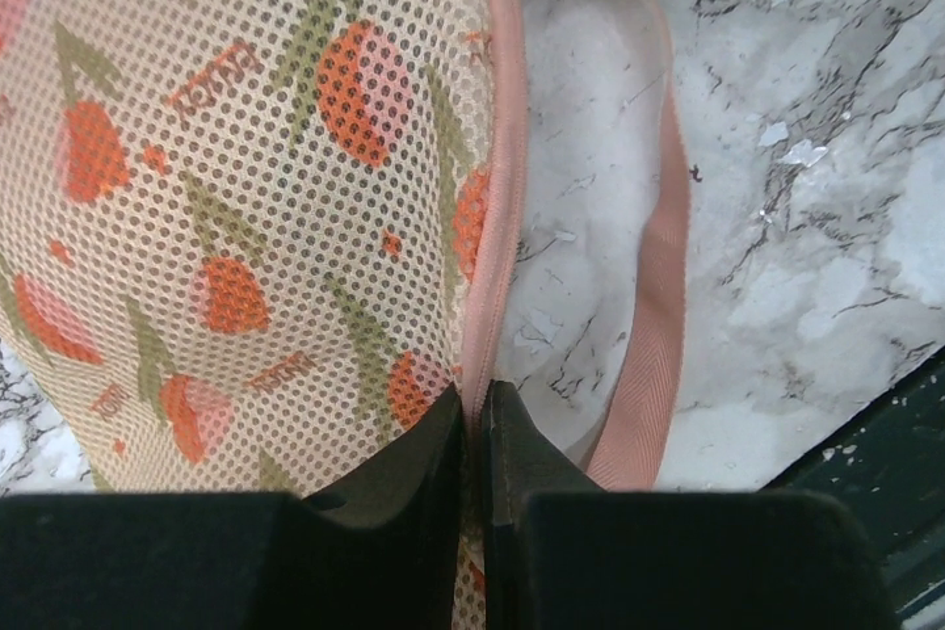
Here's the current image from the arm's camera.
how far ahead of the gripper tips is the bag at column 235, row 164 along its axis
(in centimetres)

About 2.9 centimetres along the axis.

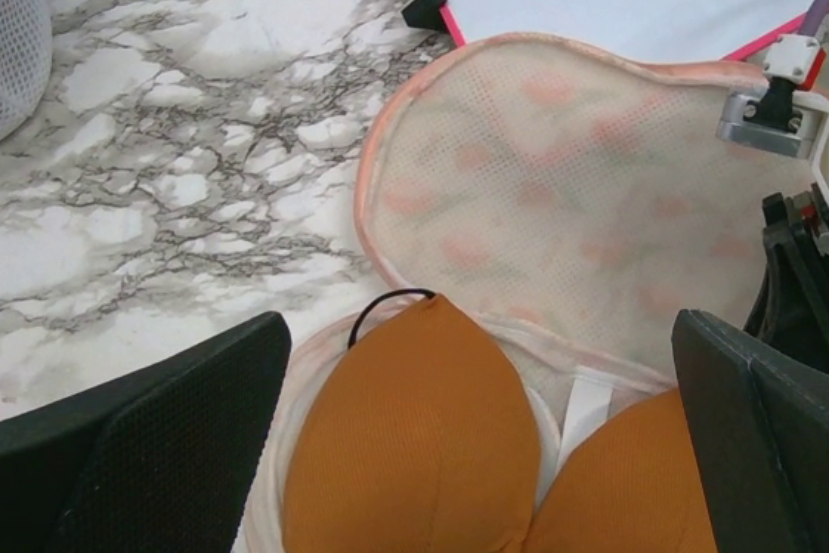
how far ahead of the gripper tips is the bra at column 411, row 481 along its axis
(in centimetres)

About 2.3 centimetres along the axis.

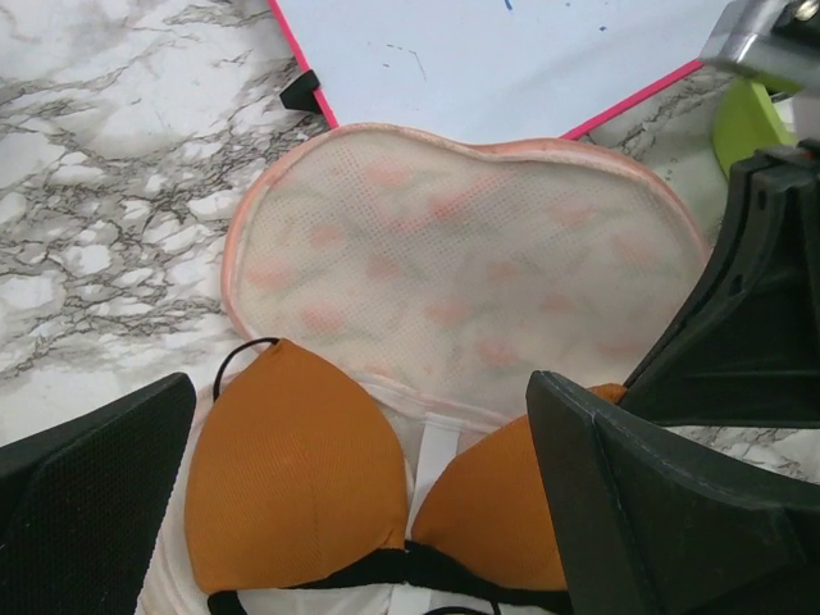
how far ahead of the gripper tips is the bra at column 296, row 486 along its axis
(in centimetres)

About 3.5 centimetres along the axis.

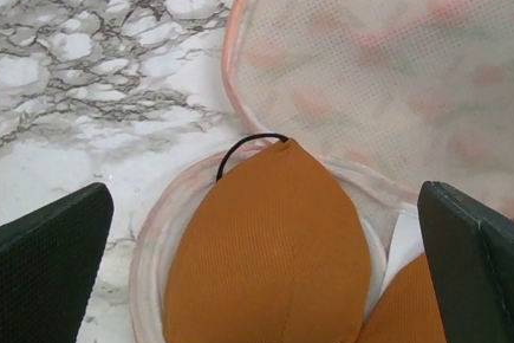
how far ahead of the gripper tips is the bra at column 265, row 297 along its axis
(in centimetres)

About 2.9 centimetres along the axis.

